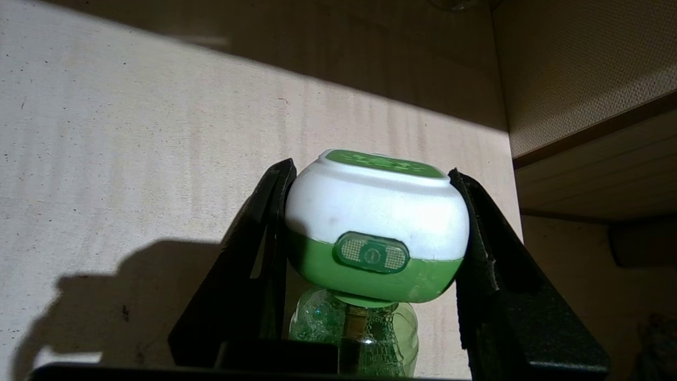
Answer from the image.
Looking at the point at (565,317) and the point at (535,18), what sits nearer the lens is the point at (565,317).
Along the camera's viewing axis, the point at (398,46) is 8.7 inches out.
The estimated depth of the point at (346,290) from the camera is 3.5 inches.
Looking at the point at (396,103) and the point at (21,156), the camera sits closer to the point at (21,156).
The camera sees the point at (56,330) at a depth of 4.7 inches.
